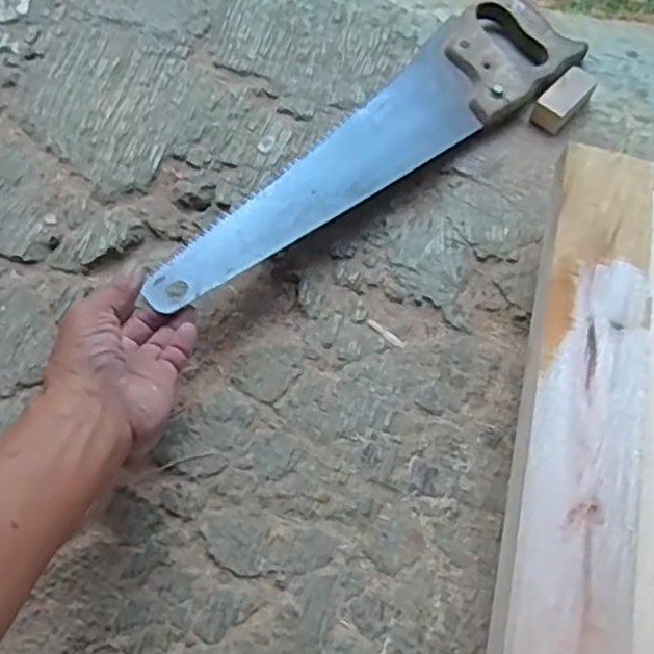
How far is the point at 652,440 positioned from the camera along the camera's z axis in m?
0.486

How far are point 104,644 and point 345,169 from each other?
42.0 centimetres

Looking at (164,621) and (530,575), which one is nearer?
(530,575)

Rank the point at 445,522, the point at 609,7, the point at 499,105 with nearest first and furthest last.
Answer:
the point at 445,522 < the point at 499,105 < the point at 609,7

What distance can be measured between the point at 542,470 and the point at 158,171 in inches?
16.59

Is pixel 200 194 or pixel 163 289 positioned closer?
pixel 163 289

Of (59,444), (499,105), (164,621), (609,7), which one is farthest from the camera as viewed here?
(609,7)

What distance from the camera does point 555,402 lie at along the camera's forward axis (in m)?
0.460

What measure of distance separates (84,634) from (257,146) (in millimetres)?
438

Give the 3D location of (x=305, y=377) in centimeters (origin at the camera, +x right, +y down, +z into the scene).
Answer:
(-1.8, 4.1, 56.6)

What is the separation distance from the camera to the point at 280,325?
0.595m

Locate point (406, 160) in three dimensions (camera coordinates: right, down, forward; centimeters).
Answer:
(7.0, -14.7, 64.0)

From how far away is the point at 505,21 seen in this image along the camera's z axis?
29.10 inches

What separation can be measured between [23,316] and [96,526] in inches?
7.42

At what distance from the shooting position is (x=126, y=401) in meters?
0.420

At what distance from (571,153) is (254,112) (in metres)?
0.292

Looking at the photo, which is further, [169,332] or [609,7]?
[609,7]

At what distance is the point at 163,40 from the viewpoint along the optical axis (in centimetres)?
71.7

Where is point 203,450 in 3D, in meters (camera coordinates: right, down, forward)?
(-0.094, 0.094, 0.531)

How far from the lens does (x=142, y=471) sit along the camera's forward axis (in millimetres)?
521

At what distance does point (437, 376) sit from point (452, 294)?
80 mm

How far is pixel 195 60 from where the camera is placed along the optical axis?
708mm

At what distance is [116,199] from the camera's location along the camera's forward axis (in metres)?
0.628
